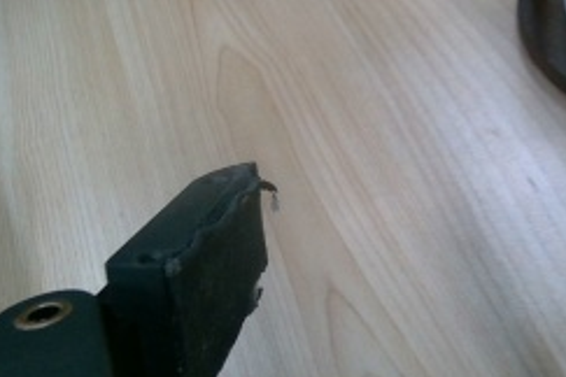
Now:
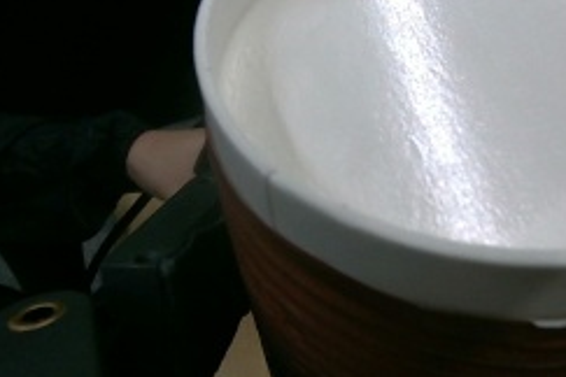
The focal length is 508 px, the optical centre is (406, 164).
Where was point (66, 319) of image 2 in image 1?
on the gripper
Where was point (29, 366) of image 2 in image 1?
on the gripper
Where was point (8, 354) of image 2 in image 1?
on the gripper
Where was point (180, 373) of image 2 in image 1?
on the gripper
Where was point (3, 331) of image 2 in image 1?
on the gripper
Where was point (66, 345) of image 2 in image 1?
on the gripper
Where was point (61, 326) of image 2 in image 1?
on the gripper
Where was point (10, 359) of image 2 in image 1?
on the gripper
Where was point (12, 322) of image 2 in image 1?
on the gripper
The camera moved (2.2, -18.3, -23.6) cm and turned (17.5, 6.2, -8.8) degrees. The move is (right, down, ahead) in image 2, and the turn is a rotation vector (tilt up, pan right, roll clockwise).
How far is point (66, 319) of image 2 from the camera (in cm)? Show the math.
Same point in image 1: it moves with the camera, so can't triangulate
Depth ≈ 6.0 cm
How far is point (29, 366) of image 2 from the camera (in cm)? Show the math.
Same point in image 1: it moves with the camera, so can't triangulate
Depth ≈ 5.4 cm
